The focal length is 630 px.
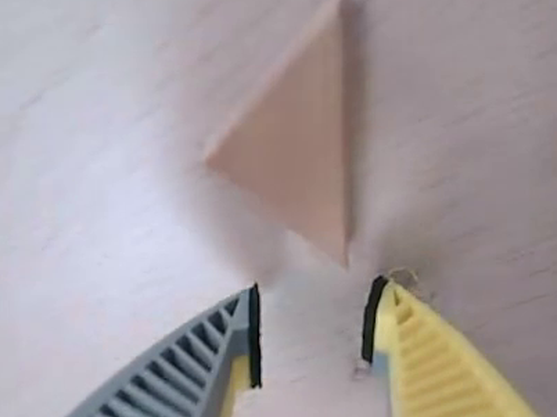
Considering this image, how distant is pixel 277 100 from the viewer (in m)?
0.10

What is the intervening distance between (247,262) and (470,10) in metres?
0.06

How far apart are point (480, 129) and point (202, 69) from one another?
0.05 m

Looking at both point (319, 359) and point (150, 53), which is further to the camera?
point (319, 359)

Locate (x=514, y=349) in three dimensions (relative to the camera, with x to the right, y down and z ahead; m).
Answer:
(0.049, 0.029, 0.129)

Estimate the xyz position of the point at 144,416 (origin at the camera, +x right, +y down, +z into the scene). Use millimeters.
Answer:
(-19, 29, 90)

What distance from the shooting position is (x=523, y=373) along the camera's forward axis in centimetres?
13.3

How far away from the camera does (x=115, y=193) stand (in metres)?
0.11

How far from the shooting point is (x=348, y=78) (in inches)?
3.97

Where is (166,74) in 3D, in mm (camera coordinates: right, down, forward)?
(-18, -21, 101)

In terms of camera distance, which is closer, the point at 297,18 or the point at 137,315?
the point at 297,18

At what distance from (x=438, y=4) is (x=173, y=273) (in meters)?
0.07

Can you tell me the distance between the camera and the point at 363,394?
0.448 ft

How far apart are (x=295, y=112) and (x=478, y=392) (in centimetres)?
5.3

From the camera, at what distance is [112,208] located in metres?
0.11

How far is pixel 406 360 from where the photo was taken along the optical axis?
0.10 m

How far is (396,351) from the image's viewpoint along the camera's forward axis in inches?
4.21

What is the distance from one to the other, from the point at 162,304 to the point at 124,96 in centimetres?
4.3

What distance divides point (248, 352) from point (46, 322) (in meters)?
0.04

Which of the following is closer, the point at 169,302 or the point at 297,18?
the point at 297,18

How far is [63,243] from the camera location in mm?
117
